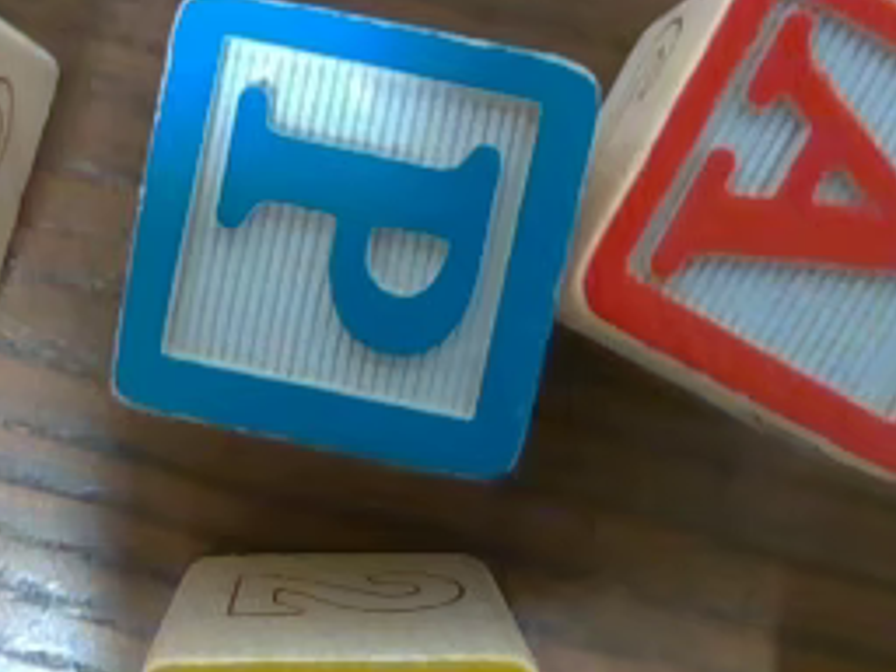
The blue cube at <365, 173> has a width of three centimetres.
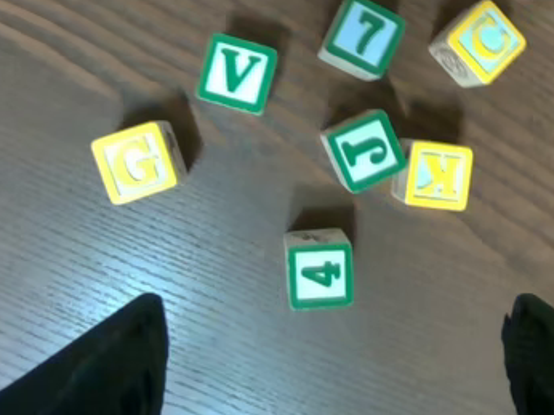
The yellow cube at <138, 156> has a width of three centimetres.
